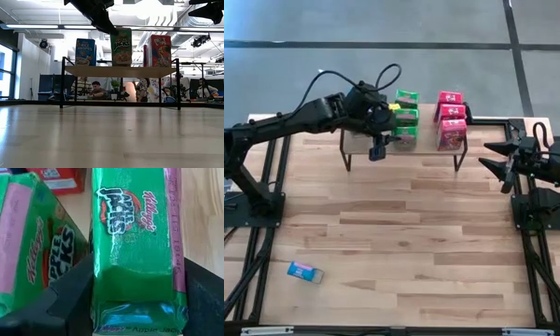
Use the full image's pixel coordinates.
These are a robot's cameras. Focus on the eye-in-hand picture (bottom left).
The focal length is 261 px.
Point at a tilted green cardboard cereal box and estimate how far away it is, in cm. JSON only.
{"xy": [138, 239], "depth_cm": 8.9}
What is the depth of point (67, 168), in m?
0.243
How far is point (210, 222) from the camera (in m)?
0.389
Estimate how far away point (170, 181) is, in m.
0.099
